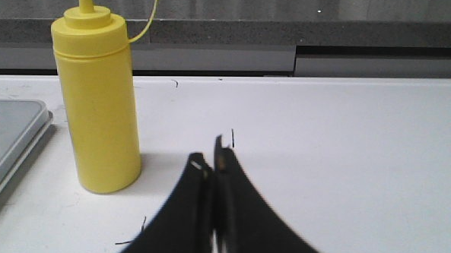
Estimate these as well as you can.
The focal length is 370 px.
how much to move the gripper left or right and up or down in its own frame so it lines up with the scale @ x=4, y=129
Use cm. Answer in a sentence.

Move 22 centimeters to the left and 12 centimeters down.

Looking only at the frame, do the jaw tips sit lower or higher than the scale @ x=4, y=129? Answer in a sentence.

In the frame, the jaw tips appear lower than the scale @ x=4, y=129.

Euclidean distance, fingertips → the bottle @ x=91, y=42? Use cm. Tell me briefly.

Close to 21 centimeters.

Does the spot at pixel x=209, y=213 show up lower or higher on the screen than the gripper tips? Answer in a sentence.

In the picture, the spot at pixel x=209, y=213 appears lower than the gripper tips.

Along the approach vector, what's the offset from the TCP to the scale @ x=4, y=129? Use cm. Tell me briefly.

26 centimeters ahead.

